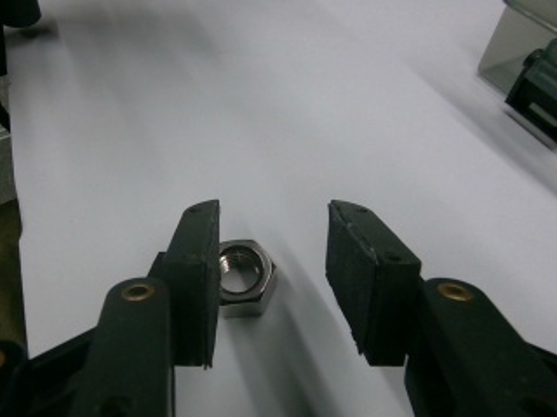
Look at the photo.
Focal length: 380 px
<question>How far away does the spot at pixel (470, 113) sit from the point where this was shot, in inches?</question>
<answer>6.4 in</answer>
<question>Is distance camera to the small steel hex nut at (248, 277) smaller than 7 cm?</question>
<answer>no</answer>
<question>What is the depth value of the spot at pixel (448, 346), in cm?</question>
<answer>5.8 cm</answer>
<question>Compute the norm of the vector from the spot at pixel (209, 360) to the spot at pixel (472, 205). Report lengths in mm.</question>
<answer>108 mm</answer>
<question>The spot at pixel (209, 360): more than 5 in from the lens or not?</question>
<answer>no</answer>
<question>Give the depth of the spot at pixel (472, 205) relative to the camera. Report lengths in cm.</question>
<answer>13.8 cm</answer>
